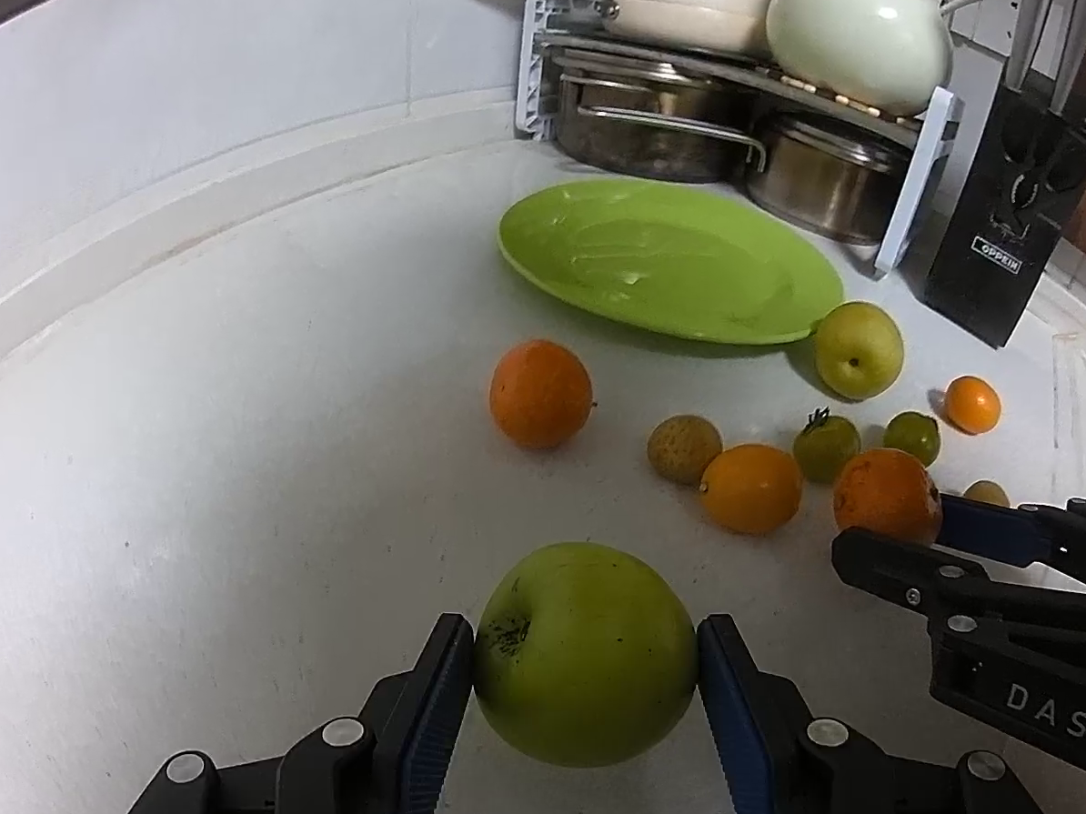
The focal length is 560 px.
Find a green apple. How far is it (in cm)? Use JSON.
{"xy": [588, 644], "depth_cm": 9.7}
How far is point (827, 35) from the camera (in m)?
0.280
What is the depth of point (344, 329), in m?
0.270
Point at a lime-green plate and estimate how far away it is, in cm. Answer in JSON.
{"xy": [683, 262], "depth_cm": 34.4}
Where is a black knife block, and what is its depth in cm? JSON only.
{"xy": [991, 258], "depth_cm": 31.8}
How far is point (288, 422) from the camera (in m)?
0.222
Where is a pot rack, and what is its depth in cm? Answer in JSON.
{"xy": [557, 20], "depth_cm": 42.5}
